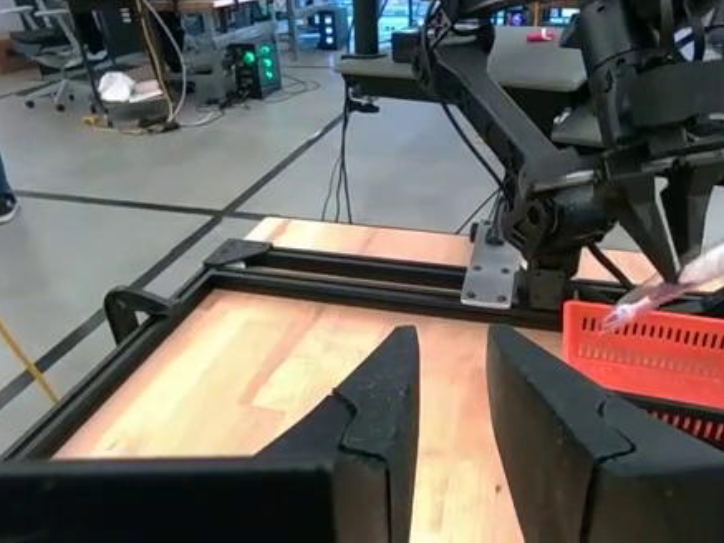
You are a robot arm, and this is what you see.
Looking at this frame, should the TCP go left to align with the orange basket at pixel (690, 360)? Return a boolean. False
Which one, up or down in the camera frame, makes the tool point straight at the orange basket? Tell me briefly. Down from the camera's view.
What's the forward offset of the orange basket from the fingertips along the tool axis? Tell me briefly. 29.9 centimeters.
